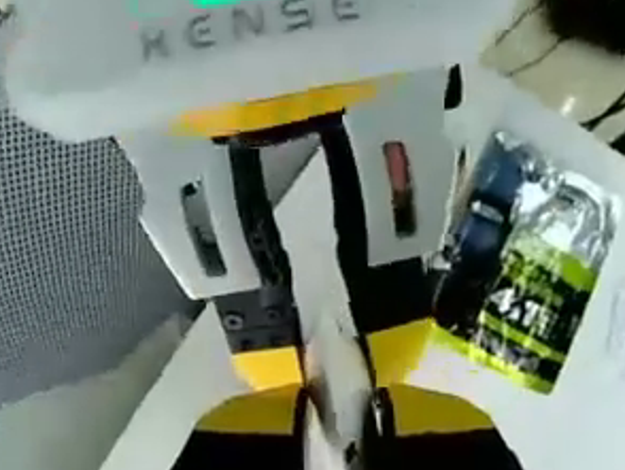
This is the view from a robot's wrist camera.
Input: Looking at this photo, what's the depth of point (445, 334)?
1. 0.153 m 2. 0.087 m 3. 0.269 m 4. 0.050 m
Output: 3
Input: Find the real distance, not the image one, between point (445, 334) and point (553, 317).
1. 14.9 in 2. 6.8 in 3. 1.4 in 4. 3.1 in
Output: 4
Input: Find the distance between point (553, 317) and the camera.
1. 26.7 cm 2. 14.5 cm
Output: 1
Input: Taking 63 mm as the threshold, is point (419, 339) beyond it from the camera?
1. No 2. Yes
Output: 2
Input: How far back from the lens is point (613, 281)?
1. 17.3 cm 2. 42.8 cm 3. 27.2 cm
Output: 3
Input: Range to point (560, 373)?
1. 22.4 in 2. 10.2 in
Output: 2
